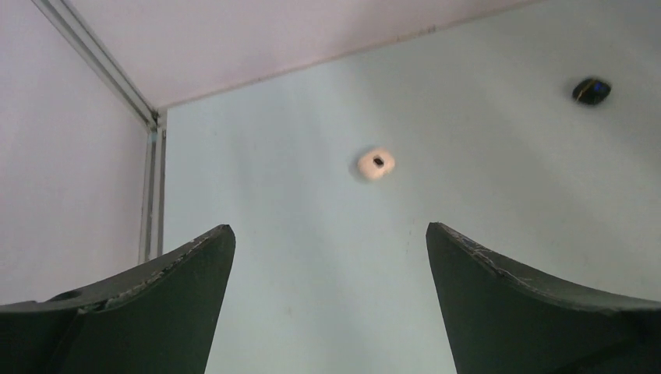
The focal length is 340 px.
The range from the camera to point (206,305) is 11.7cm.
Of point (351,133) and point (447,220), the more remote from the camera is point (351,133).
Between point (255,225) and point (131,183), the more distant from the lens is point (131,183).
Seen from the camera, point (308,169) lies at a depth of 54.5cm.
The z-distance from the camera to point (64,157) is 44.8cm.
